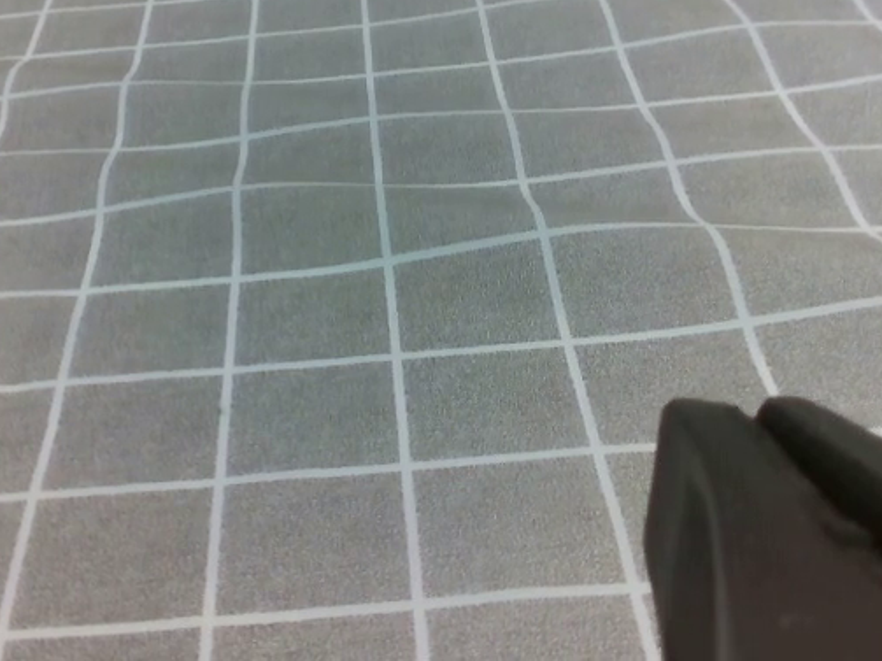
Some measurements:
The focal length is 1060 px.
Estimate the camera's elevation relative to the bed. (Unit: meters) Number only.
0.224

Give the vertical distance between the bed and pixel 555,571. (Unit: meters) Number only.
0.000

